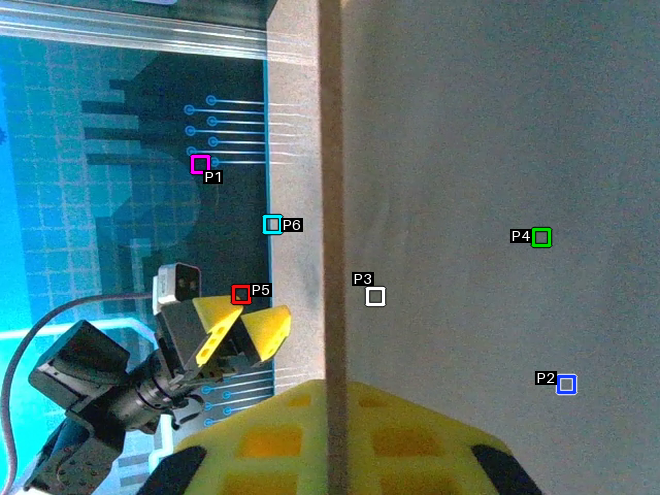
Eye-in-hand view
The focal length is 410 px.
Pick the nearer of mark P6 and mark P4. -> Mark P4
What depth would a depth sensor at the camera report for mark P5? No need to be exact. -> 810 millimeters
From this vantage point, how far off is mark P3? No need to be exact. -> 329 millimeters
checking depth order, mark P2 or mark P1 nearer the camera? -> Mark P2
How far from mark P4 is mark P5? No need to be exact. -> 700 millimeters
